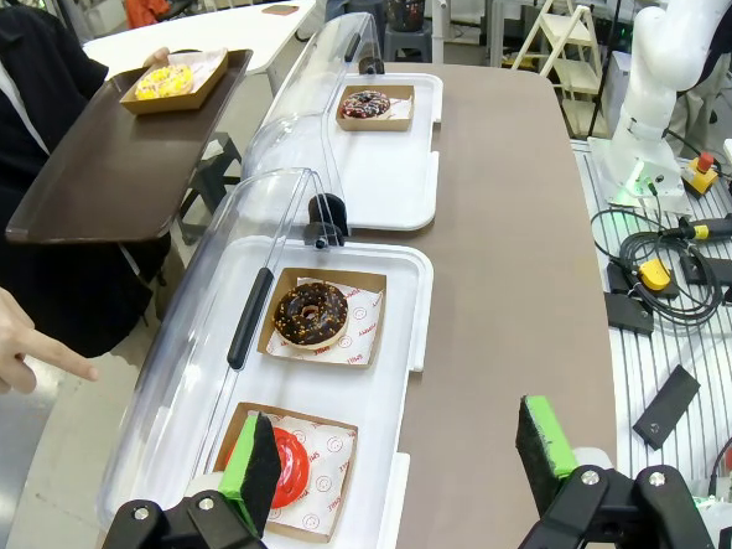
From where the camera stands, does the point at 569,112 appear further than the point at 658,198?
Yes

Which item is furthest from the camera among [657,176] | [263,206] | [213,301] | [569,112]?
[569,112]

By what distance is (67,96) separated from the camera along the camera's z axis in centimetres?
56.8

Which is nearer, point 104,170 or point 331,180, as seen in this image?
point 104,170

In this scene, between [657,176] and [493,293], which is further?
[657,176]

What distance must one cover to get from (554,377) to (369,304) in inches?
9.87

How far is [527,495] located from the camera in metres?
0.428

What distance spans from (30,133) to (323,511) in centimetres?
64.7

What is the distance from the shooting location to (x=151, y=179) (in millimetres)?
499

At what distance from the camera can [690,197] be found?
85.5cm

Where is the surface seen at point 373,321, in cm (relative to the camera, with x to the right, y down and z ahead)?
(0.9, 5.9, 56.0)

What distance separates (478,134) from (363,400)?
54.8 cm

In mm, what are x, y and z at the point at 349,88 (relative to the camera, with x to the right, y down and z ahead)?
(-31, -379, 863)

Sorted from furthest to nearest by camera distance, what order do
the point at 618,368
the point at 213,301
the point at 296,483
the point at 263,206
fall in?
1. the point at 618,368
2. the point at 213,301
3. the point at 263,206
4. the point at 296,483

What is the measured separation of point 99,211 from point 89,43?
167.1 cm

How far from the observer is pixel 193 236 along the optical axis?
6.214ft

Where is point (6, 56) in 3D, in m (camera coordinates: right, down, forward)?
(-0.507, -0.314, 0.434)

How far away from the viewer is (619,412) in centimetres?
61.2

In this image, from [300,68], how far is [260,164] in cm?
24.2

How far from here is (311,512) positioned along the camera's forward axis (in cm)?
42.7

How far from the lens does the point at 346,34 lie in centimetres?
69.3

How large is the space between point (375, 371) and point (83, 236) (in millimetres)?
379

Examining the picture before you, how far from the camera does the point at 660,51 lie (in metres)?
0.597
